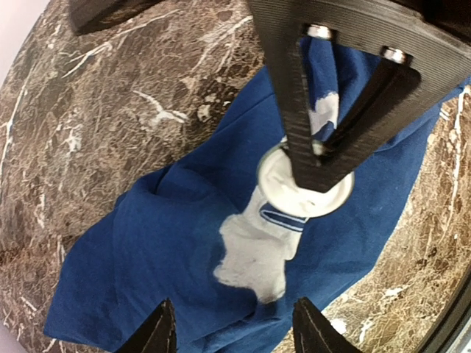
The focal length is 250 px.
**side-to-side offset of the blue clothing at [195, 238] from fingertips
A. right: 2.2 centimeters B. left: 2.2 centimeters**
B

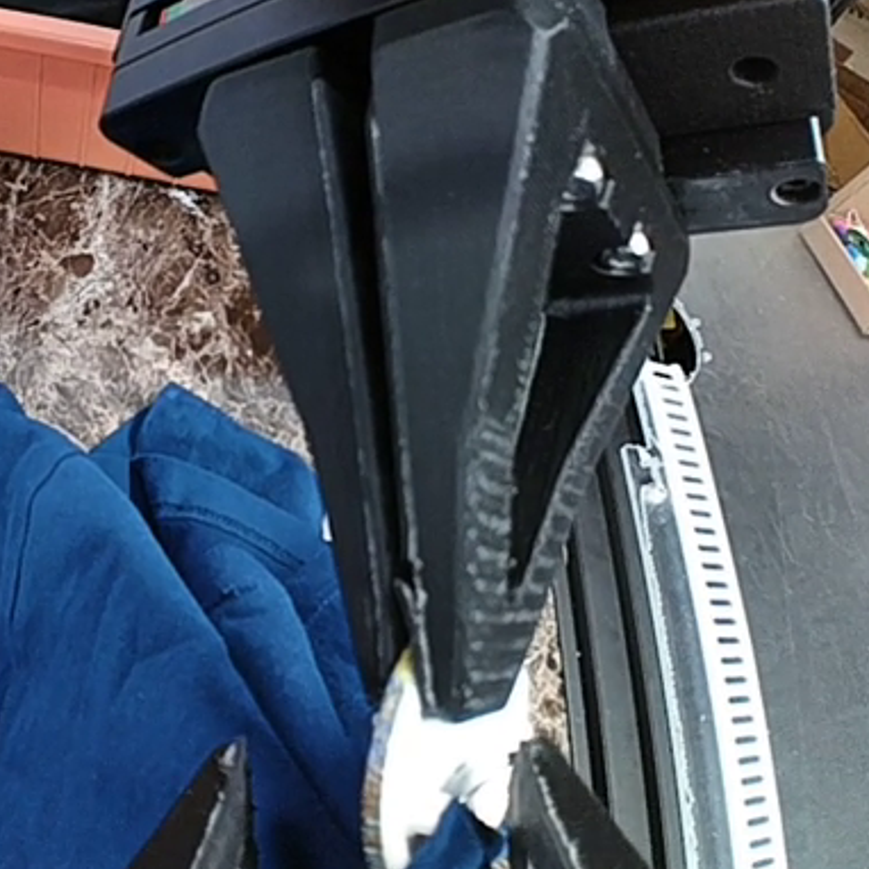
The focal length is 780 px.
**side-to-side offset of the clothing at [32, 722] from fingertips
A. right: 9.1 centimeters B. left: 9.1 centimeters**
B

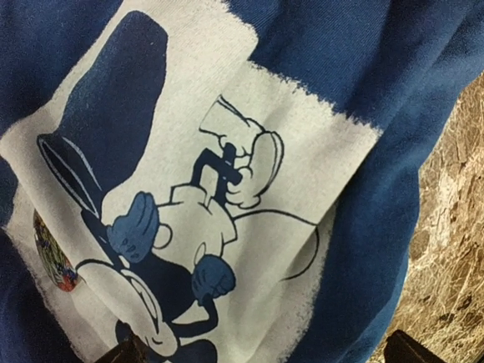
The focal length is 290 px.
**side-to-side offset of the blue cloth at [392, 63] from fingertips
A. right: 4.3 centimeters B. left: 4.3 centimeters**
A

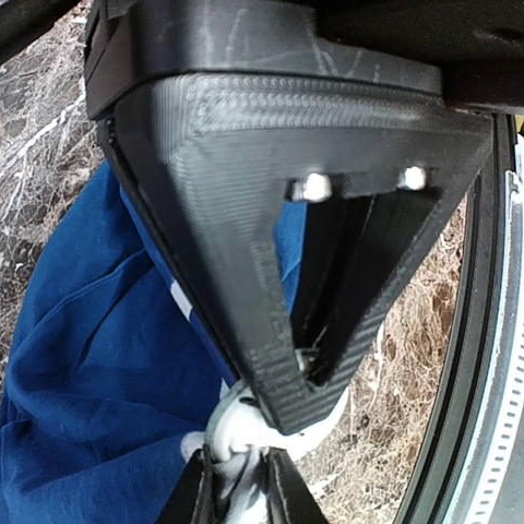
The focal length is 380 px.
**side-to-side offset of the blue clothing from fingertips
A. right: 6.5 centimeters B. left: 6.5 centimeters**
B

